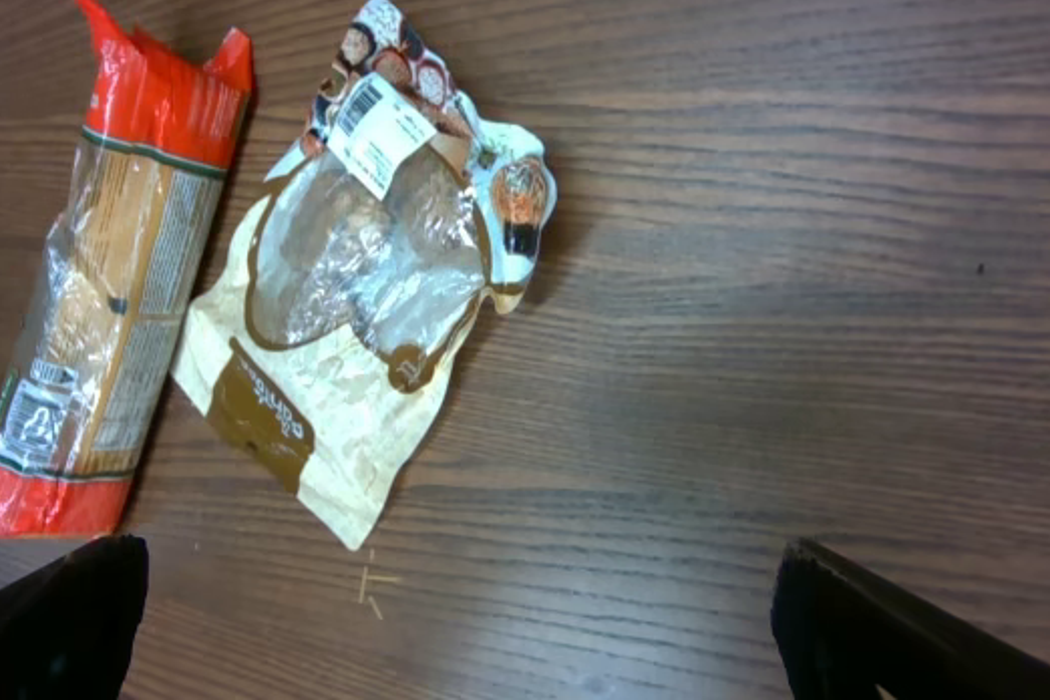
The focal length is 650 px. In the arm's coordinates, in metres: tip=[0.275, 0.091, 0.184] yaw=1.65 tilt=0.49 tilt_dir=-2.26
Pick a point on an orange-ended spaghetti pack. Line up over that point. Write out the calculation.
Orange-ended spaghetti pack: pixel (47, 489)
Where the gripper would land: (624, 377)
Gap right in the image ≈ -0.293 m
Gap up in the image ≈ -0.073 m
Image right, in the arm's axes = (cos(yaw), sin(yaw)) = (cos(1.65), sin(1.65)) = (-0.079, 0.997)
Image up, in the arm's axes = (-sin(yaw), cos(yaw)) = (-0.997, -0.079)
Move = gap right × image right + gap up × image up = -0.293 × (-0.079, 0.997) + (-0.073) × (-0.997, -0.079) = (0.096, -0.286) m
Target = tip + move = (0.275, 0.091) + (0.096, -0.286) = (0.371, -0.195) m
Length of the move = √(0.096² + (-0.286)²) = 0.302 m
Already lined up (within 0.02 m)? 0.302 ≥ 0.02, so no
